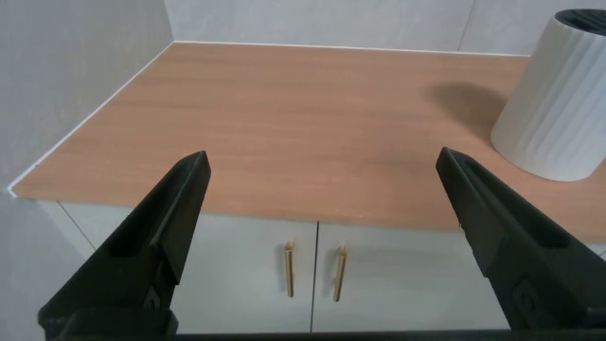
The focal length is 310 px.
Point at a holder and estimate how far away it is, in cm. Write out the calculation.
Pixel: (558, 104)
Opposite edges: (548, 21), (548, 178)
Size in pixels = 178 - 21 = 157 px
Actual size ≈ 21.5 cm
Distance = focal length · actual size / size in pixels = 310 · 21.5 / 157 = 42.5 cm
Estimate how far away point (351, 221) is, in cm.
37.8
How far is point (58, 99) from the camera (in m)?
0.49
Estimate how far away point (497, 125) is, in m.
0.49
